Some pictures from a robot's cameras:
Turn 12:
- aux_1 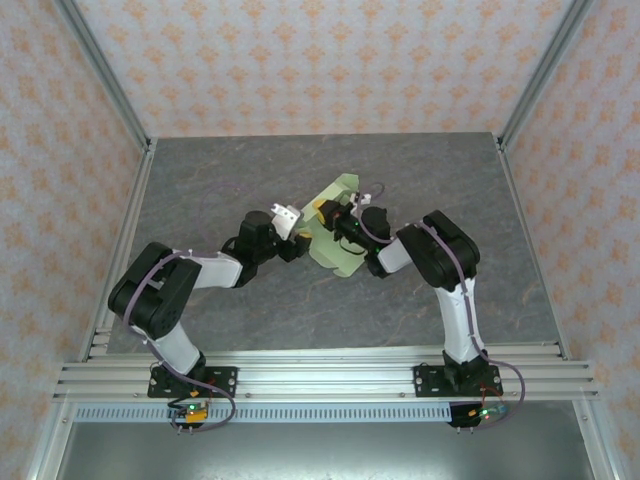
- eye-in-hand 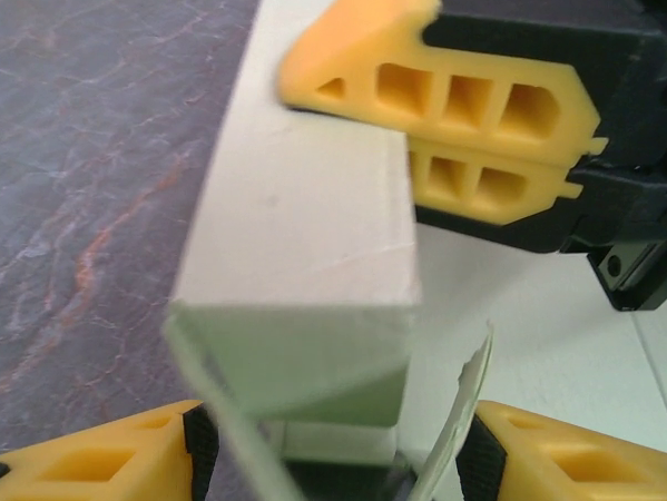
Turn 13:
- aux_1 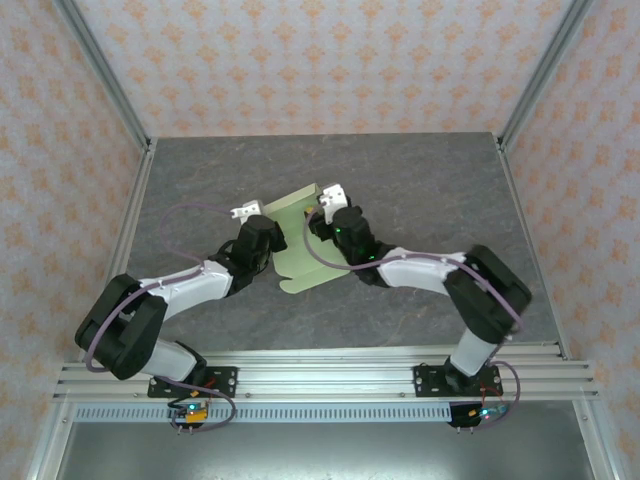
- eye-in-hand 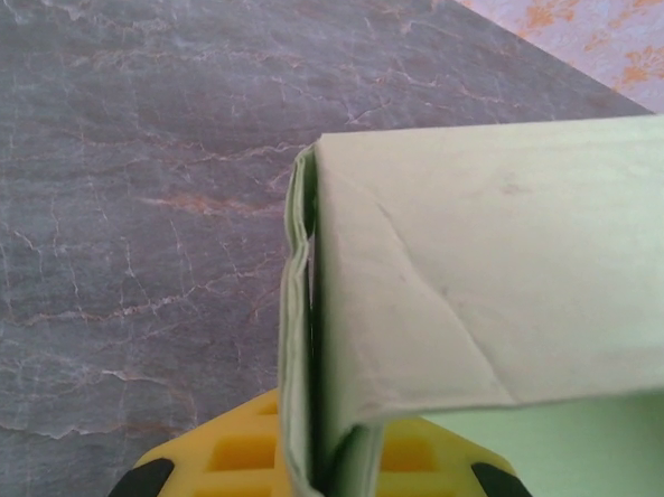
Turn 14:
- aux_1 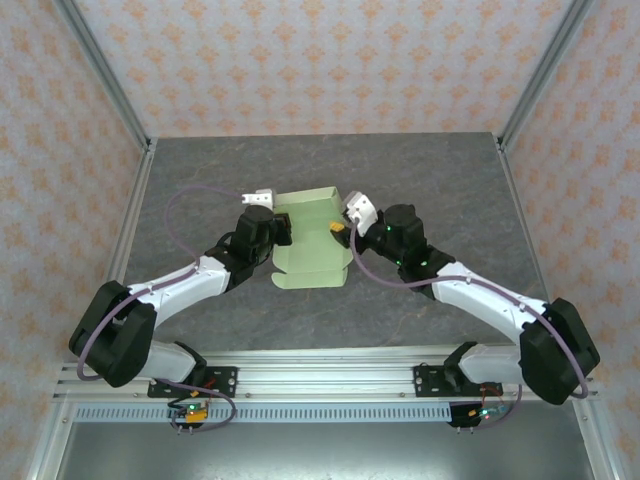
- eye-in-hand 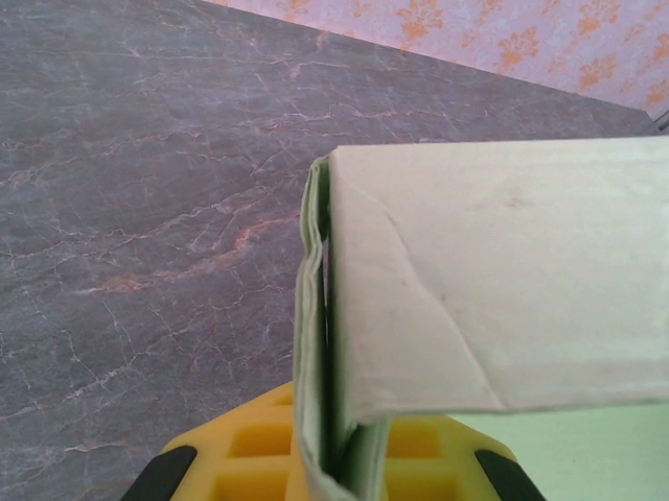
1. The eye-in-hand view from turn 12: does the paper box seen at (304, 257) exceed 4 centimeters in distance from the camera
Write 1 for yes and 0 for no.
1
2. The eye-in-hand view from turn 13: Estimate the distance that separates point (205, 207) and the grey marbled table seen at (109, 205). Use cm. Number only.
4.3
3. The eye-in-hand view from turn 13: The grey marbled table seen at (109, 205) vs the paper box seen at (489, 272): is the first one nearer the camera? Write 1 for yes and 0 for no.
0
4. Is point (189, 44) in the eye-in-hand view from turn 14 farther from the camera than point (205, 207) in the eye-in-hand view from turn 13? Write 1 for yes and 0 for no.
1
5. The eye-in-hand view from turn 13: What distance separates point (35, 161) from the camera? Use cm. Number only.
18.5
